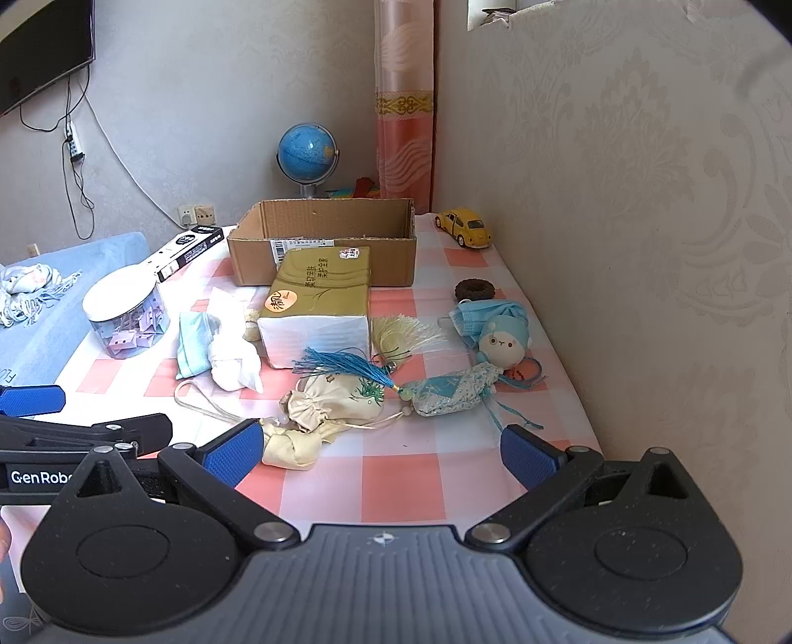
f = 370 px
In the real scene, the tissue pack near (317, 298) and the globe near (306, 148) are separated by 96.8 centimeters, point to point.
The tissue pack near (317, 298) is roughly 9.2 centimeters across.
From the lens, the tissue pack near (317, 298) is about 31.7 centimeters away.
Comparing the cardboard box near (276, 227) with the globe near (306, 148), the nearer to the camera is the cardboard box.
